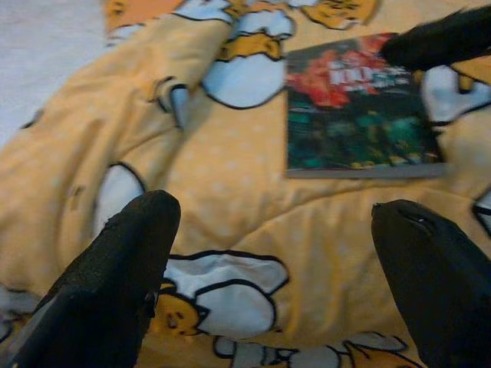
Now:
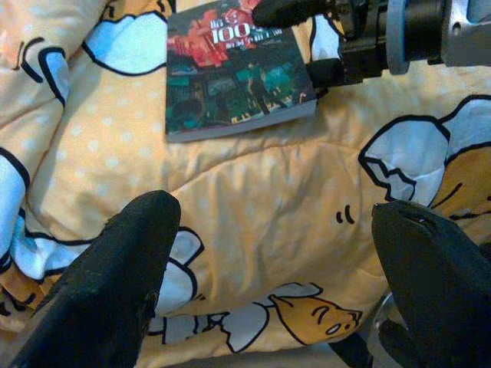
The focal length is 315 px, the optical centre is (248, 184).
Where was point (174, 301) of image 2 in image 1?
[254, 329]
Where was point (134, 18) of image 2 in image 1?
[243, 58]
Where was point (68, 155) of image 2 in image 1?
[180, 177]
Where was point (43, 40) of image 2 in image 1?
[173, 78]
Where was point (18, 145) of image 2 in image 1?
[144, 165]
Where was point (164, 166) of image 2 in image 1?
[263, 196]
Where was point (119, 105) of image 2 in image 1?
[226, 136]
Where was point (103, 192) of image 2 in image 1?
[206, 214]
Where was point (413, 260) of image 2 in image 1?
on the gripper
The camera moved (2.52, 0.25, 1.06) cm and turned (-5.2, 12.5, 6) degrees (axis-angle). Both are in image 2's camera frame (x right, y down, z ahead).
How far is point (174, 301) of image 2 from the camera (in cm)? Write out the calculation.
Match in image 1: (254, 329)
Lens distortion: small
Without the rotation = (254, 329) rotated by (5.2, -12.5, -6) degrees = (199, 300)
Parallax in x = 199 - 174 = 25 px
Pixels from centre = 199 - 248 = -49 px
Depth = (focal length * move right - pixels from centre * move ahead) / parallax = (315 * 2.52 - (-49) * 1.06) / 25 = (793.8 - (-51.94)) / 25 = 845.74 / 25 = 33.8 cm
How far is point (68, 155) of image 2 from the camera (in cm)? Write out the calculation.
Match in image 1: (180, 177)
Lens distortion: small
Without the rotation = (180, 177) rotated by (5.2, -12.5, -6) degrees = (101, 158)
Parallax in x = 101 - 68 = 33 px
Pixels from centre = 101 - 248 = -147 px
Depth = (focal length * move right - pixels from centre * move ahead) / parallax = (315 * 2.52 - (-147) * 1.06) / 33 = (793.8 - (-155.82)) / 33 = 949.62 / 33 = 28.8 cm
